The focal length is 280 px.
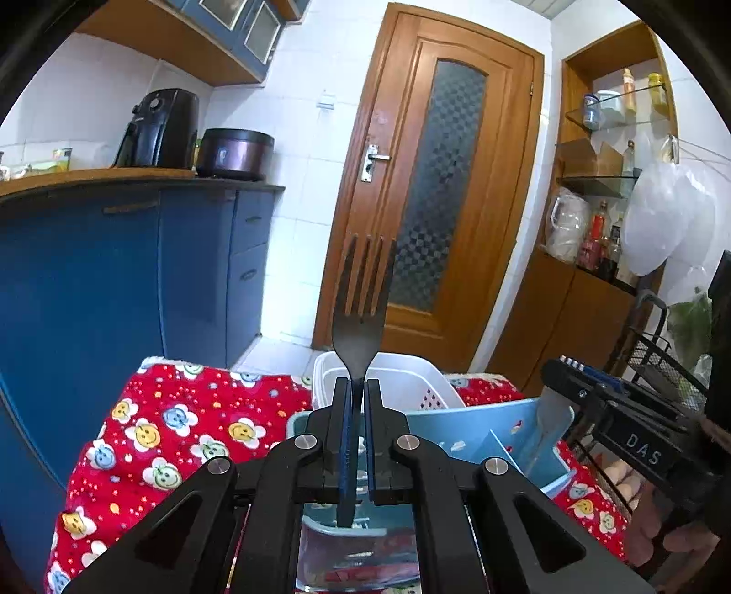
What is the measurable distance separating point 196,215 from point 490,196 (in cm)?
119.0

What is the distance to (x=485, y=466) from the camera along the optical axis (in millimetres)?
62

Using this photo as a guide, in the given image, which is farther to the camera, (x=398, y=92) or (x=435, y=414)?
(x=398, y=92)

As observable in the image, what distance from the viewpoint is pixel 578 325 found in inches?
28.61

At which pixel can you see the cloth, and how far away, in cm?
(183, 411), 24.2 cm

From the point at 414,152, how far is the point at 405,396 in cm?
114.6

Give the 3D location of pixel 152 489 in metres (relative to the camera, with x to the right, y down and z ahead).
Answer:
(-0.172, 0.146, 0.152)

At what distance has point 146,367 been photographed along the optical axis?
0.916 ft

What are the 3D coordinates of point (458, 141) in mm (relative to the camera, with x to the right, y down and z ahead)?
(448, -780, 1056)

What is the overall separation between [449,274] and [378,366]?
1106 millimetres

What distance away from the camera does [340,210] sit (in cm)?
120.4

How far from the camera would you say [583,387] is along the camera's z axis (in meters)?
0.117

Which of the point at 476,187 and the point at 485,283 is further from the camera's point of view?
the point at 485,283

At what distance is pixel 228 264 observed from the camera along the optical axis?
2.965 feet

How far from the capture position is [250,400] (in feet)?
0.950

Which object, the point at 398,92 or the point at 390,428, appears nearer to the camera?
the point at 390,428

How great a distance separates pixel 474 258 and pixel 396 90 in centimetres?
87.8

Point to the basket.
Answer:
(411,379)

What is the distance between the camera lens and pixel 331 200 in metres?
1.199
